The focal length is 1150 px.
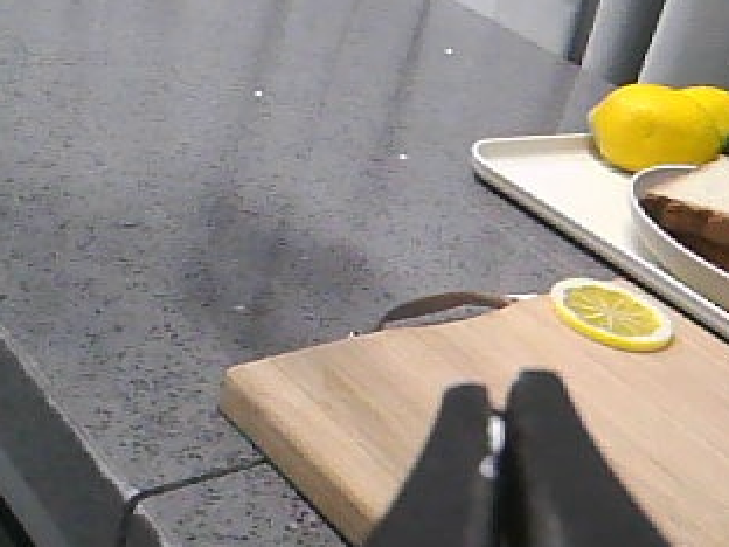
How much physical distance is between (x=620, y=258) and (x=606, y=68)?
462 mm

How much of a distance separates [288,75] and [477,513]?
2.346 ft

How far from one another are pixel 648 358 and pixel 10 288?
262mm

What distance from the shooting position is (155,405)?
0.418m

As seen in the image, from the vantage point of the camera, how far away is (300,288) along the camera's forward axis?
519mm

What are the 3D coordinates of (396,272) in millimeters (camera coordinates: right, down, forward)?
(15, -1, 556)

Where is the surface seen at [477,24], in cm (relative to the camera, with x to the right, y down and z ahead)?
(10.5, -23.4, 106.4)

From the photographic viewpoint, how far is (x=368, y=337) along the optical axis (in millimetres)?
454

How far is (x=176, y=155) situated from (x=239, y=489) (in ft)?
0.894

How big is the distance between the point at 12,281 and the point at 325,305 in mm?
126

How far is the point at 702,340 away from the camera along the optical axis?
1.732 feet

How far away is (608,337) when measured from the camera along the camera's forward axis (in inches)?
19.67

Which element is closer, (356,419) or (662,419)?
(356,419)

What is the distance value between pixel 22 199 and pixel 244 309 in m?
0.120

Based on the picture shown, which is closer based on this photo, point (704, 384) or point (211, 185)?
point (704, 384)

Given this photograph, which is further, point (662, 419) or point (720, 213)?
point (720, 213)

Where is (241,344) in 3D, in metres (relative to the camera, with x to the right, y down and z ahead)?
(-0.047, 0.027, 0.466)

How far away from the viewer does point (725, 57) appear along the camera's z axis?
37.99 inches

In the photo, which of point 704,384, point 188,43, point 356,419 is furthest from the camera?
point 188,43

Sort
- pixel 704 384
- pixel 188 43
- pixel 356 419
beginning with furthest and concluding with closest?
pixel 188 43, pixel 704 384, pixel 356 419

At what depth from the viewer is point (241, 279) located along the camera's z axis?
0.513m

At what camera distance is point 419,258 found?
1.890ft

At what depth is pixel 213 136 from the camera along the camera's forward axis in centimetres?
65.3
